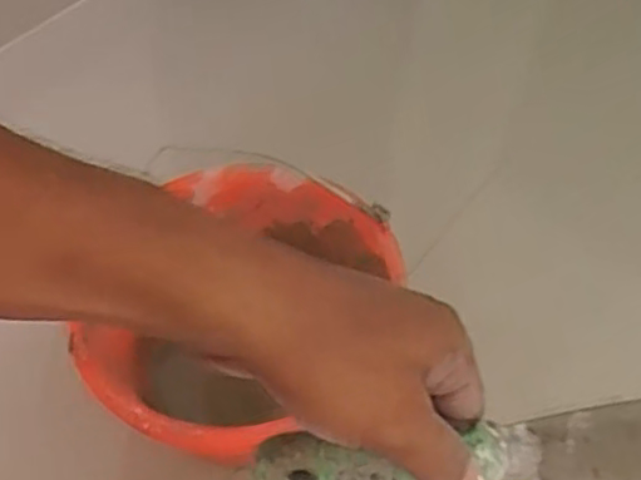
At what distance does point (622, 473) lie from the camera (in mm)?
361

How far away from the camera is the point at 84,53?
1.077 metres

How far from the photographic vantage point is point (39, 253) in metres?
0.263

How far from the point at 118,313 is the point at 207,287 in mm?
34

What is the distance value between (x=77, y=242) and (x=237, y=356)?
0.234 ft

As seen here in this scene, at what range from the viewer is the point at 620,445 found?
1.171 feet

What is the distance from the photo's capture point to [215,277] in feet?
0.898

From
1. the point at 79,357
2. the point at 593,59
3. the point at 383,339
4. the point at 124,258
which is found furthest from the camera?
the point at 593,59

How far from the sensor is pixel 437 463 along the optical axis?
0.312 metres

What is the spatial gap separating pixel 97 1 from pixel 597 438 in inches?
34.42

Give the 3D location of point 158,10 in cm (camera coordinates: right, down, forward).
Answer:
(-24.0, -34.0, 116.0)

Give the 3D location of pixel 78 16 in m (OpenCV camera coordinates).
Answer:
(-0.313, -0.289, 1.012)

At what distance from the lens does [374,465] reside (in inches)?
13.28

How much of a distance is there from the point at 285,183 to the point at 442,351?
0.366 metres

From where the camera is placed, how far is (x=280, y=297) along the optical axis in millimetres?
287

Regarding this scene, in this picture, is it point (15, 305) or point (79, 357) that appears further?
point (79, 357)

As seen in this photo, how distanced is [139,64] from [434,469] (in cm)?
101.1

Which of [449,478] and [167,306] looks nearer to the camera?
[167,306]

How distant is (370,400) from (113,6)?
2.962 feet

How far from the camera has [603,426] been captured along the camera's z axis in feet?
1.161

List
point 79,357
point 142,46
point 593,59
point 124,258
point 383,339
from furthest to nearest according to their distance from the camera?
point 593,59 → point 142,46 → point 79,357 → point 383,339 → point 124,258

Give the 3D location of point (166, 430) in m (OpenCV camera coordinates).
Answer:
(-0.101, 0.125, 0.524)
